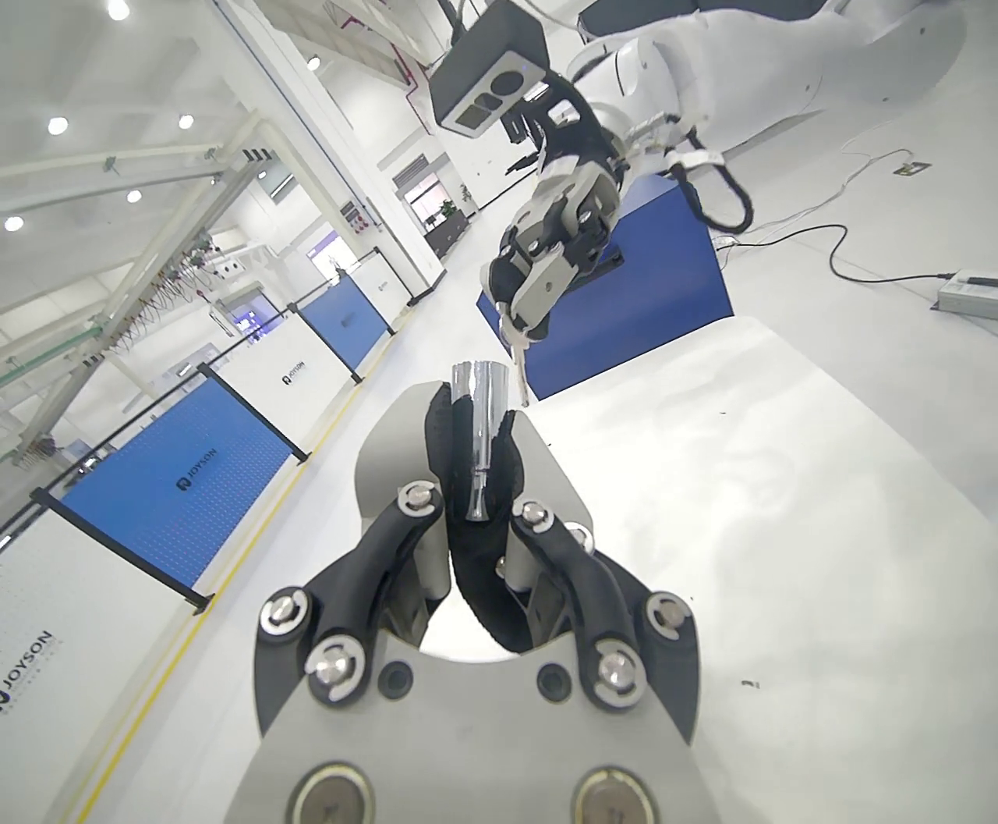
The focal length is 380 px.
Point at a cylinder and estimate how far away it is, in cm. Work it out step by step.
Position in the image: (483, 381)
Edges: (479, 361), (479, 521)
Span in pixels = 521 - 361 = 160 px
Real span ≈ 5.2 cm
Distance = focal length * real span / span in pixels = 380 * 5.2 / 160 = 12.3 cm
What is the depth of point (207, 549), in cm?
259.2
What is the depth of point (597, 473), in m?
0.51
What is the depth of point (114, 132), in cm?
417.7
